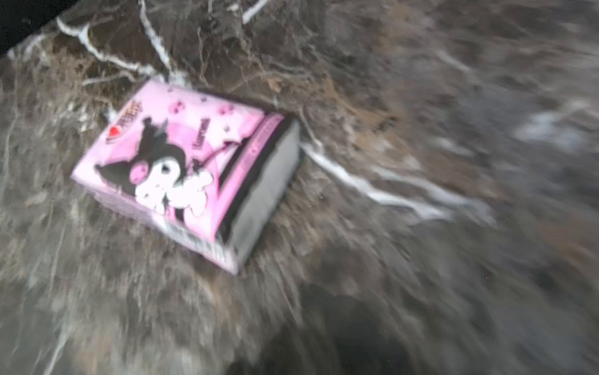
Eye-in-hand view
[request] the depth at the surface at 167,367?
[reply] Approximately 10.9 centimetres
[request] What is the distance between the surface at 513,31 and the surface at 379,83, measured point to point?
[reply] Approximately 6.0 centimetres
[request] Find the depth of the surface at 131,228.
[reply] Approximately 13.5 centimetres
